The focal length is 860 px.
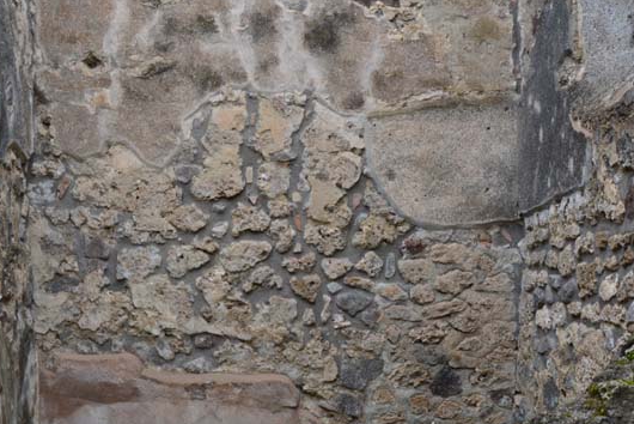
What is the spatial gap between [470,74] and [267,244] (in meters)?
1.37

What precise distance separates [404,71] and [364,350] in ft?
4.79

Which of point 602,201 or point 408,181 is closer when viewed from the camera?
point 602,201

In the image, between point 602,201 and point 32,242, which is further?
point 32,242

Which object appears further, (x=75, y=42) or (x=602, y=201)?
(x=75, y=42)

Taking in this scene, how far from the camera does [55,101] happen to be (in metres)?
4.53

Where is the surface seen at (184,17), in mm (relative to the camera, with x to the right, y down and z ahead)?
(-688, -1006, 4547)

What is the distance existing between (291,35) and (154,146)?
2.99 feet

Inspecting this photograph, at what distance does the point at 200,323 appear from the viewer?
4.48m

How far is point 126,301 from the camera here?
4492 millimetres

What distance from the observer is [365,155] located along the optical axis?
14.8 feet

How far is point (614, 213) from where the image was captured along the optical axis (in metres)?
3.37

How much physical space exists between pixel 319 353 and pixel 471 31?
185 centimetres

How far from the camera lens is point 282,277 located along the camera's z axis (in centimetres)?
450

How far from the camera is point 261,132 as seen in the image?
4.51 metres

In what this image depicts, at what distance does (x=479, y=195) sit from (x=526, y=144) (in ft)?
1.15

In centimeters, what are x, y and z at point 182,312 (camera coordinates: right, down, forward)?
(-71, 52, 448)

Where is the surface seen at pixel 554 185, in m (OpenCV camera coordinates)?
(1.08, -0.12, 3.98)

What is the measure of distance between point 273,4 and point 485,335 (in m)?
2.04

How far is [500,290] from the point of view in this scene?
4.49 m

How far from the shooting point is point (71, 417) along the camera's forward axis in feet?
14.7
